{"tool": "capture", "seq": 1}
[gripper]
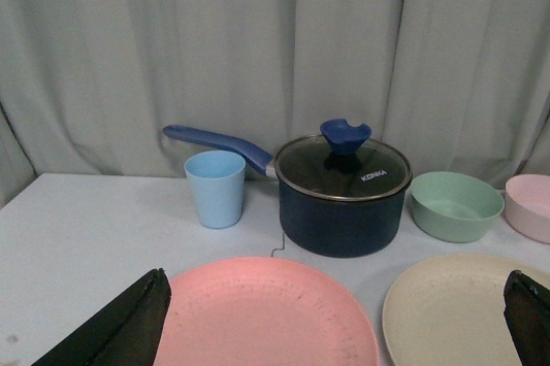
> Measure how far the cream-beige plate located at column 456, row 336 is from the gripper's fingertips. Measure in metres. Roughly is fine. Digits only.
0.35
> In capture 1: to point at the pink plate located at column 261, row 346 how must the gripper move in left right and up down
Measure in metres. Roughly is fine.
left by 0.04 / down by 0.26
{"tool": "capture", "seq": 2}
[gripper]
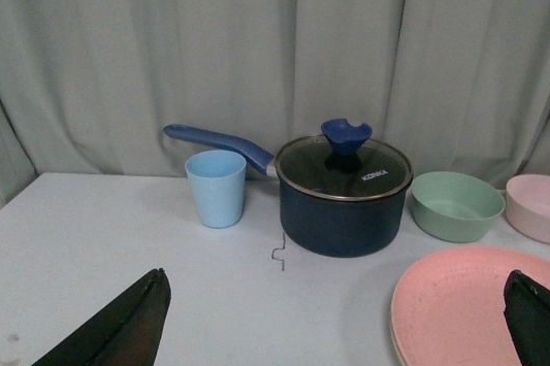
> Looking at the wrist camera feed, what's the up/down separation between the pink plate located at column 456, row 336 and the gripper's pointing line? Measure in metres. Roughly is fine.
down by 0.25
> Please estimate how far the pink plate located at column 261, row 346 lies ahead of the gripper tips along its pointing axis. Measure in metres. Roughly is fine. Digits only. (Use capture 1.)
0.19
